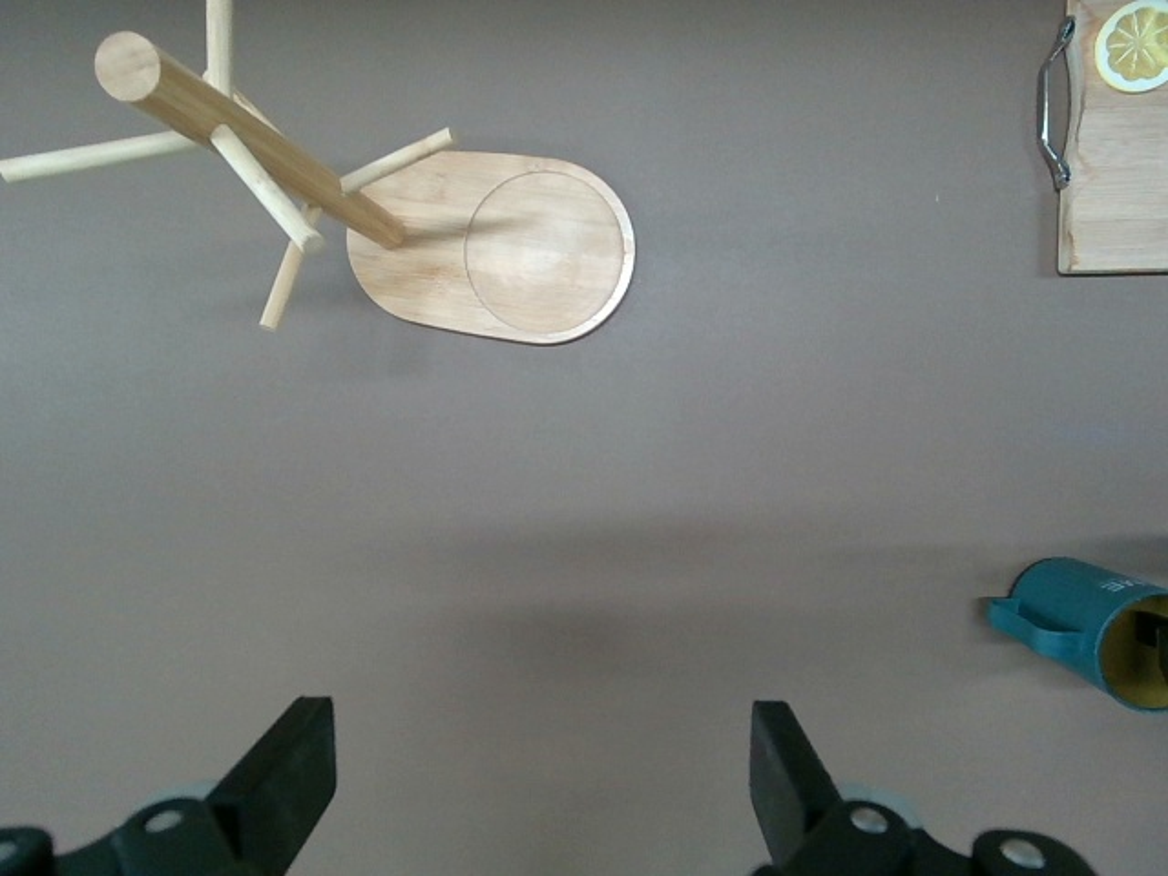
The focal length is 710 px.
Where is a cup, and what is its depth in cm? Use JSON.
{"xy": [1086, 623], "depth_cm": 45.6}
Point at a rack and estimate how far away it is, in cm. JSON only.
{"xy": [493, 247], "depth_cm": 53.2}
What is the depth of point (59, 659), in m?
0.589
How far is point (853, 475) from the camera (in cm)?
53.6
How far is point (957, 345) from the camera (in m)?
0.523
